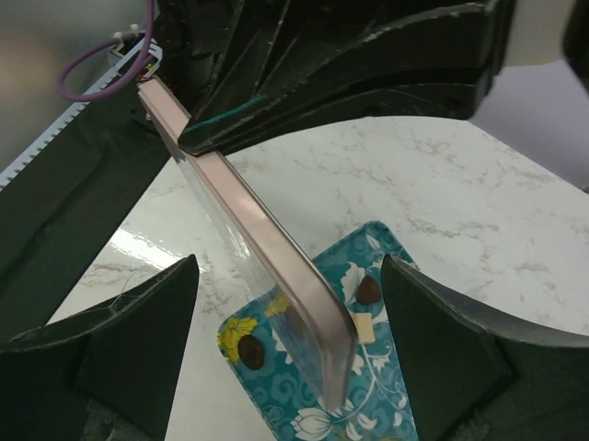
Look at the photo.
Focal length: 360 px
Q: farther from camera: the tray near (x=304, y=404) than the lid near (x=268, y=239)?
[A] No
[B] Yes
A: [B] Yes
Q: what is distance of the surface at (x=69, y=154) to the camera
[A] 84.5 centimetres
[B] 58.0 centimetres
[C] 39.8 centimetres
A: [C] 39.8 centimetres
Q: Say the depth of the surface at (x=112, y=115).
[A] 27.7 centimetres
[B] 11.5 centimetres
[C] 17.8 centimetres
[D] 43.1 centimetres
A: [D] 43.1 centimetres
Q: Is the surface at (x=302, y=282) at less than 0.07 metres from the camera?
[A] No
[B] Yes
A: [A] No
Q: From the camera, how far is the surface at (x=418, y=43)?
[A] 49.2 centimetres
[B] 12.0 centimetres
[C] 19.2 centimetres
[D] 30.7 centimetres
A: [B] 12.0 centimetres
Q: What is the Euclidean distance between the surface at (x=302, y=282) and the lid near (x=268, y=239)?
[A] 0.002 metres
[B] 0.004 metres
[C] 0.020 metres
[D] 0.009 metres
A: [C] 0.020 metres
